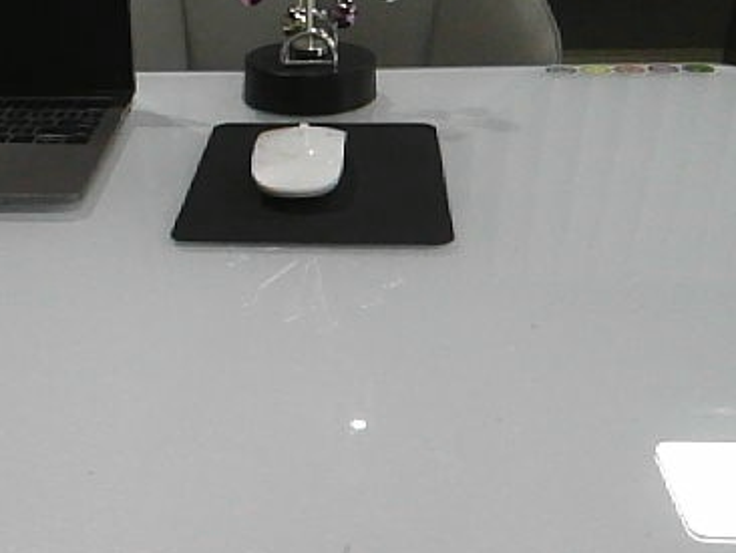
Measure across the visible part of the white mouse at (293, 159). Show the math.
Real size ≈ 5.7 cm
Endpoints: (252, 159), (342, 159)
Size in pixels = 342 − 252 = 90 px
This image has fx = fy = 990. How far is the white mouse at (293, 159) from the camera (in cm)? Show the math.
Distance from the camera = focal length × real size ÷ size in pixels = 990 × 5.7 ÷ 90 = 62.7 cm
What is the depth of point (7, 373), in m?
0.459
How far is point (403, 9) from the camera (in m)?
0.956
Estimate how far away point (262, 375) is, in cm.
45.2
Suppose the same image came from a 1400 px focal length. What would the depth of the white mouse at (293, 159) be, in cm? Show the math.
Distance from the camera = focal length × real size ÷ size in pixels = 1400 × 5.7 ÷ 90 = 88.7 cm
